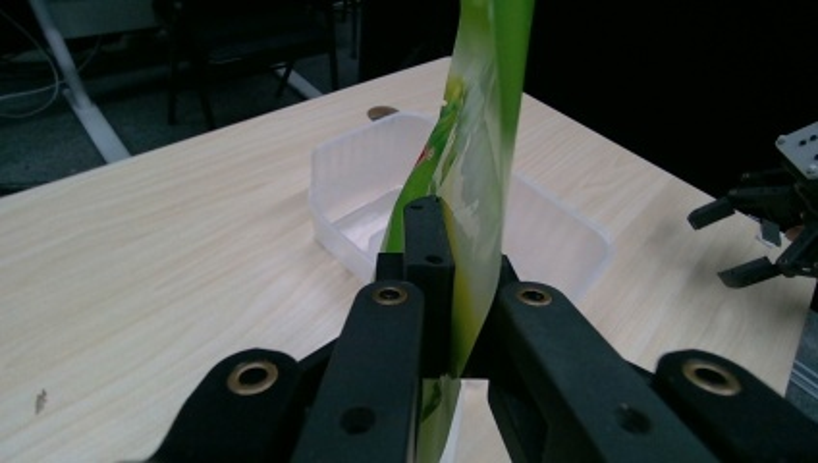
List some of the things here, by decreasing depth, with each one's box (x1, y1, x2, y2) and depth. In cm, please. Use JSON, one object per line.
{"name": "black chair", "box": [152, 0, 340, 129], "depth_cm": 109.4}
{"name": "clear plastic container", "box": [309, 112, 612, 301], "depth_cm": 42.1}

